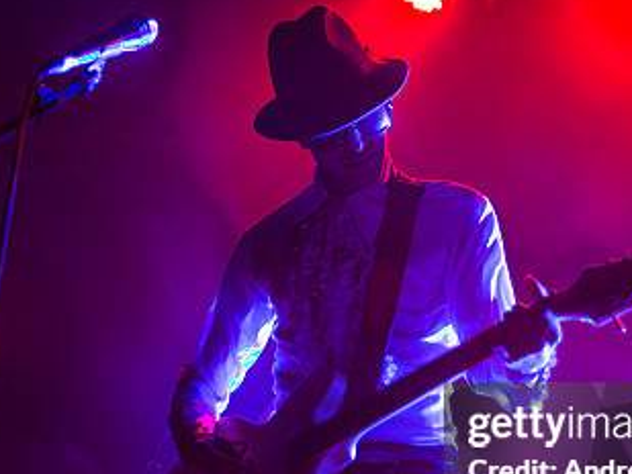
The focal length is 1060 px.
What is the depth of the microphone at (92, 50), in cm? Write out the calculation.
Edge pixels: (40, 72), (158, 25)
True span across the line of sight: about 29.5 cm
Span in pixels = sqrt((158 - 40)^2 + (72 - 25)^2) = 127 px
Distance = focal length * true span / span in pixels = 1060 * 29.5 / 127 = 246.2 cm
